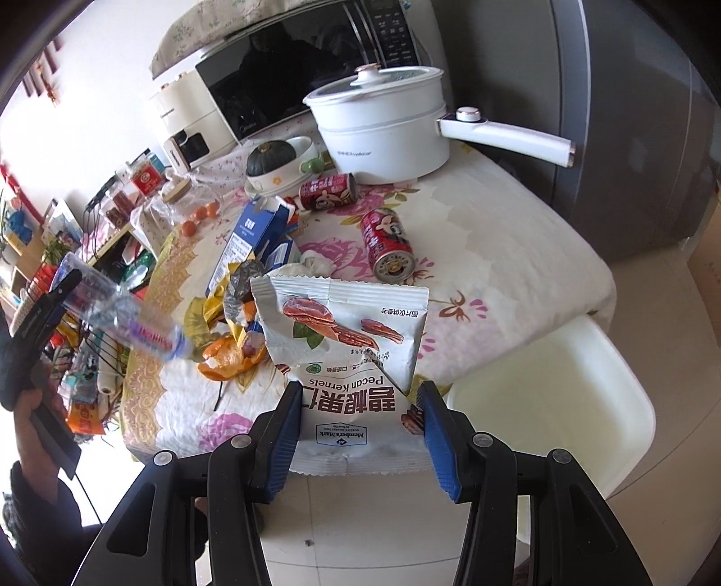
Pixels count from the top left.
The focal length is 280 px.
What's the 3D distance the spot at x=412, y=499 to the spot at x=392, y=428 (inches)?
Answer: Best guess: 17.9 inches.
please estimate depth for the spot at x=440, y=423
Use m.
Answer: About 0.086 metres.
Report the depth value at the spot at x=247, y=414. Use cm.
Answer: I'd say 27.6 centimetres.
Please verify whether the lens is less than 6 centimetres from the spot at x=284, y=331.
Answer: no
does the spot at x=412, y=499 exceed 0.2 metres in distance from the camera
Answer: yes
